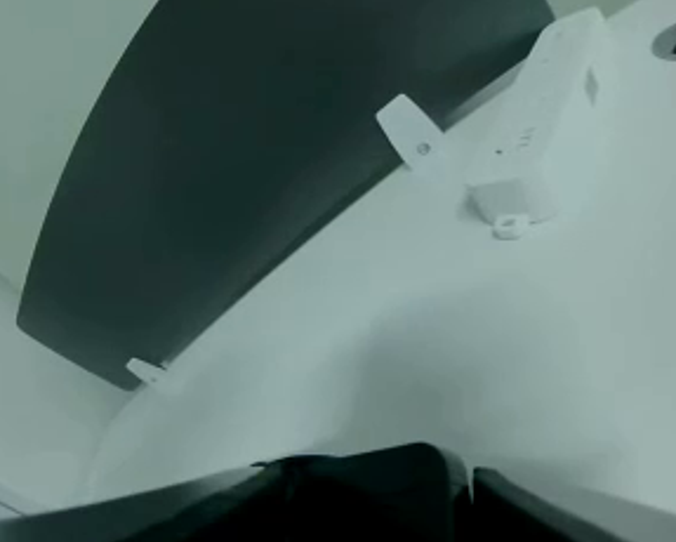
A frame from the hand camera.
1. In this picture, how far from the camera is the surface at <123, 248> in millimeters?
383 millimeters.
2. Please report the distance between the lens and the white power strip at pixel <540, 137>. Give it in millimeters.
155 millimeters.
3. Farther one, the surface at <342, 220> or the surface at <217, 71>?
The surface at <342, 220>.
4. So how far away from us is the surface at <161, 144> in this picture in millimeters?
307 millimeters.
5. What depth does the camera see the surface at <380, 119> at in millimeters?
285 millimeters.
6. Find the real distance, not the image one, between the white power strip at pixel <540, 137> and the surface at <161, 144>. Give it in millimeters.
305 millimeters.
